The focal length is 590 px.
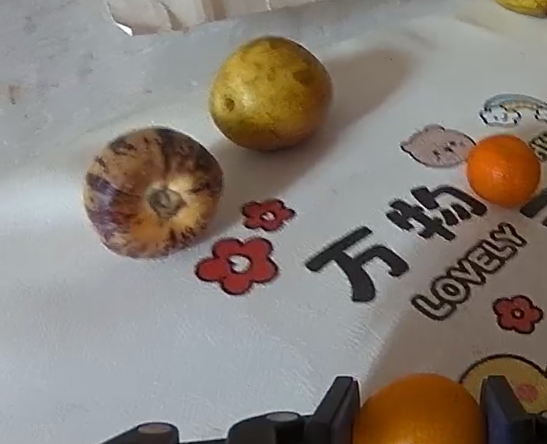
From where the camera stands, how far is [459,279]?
215 millimetres

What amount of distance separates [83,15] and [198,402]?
19.9 centimetres

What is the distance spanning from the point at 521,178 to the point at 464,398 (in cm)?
13.6

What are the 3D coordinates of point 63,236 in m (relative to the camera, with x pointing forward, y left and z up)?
(0.240, 0.091, -0.005)

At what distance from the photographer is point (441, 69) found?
13.97 inches

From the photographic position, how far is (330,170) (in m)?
0.272

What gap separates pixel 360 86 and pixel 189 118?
0.337 ft

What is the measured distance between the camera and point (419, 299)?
20.8 centimetres

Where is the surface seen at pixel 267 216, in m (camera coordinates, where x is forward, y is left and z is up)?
(0.248, 0.003, 0.002)

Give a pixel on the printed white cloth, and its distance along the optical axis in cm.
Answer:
[20,335], 20.2 cm

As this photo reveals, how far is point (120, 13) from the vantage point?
260 mm

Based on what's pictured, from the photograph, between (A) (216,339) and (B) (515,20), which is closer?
(A) (216,339)

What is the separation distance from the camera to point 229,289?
0.711 feet

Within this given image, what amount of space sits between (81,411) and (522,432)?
5.45 inches

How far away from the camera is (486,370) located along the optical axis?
0.182 metres

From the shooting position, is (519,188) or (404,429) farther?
(519,188)

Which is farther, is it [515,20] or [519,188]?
[515,20]

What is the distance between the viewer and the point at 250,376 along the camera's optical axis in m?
0.187
